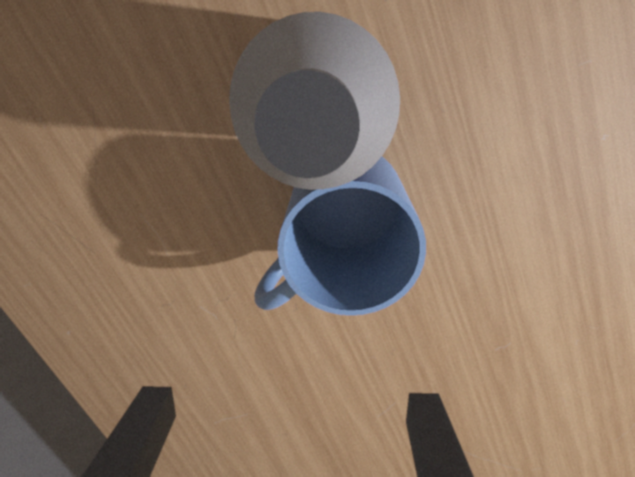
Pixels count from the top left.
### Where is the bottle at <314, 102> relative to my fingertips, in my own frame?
0.006 m to the right, then 0.081 m up, then 0.028 m forward

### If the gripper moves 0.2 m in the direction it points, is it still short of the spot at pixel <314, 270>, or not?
no

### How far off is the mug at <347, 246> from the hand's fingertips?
0.174 m

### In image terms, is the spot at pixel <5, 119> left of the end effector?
yes

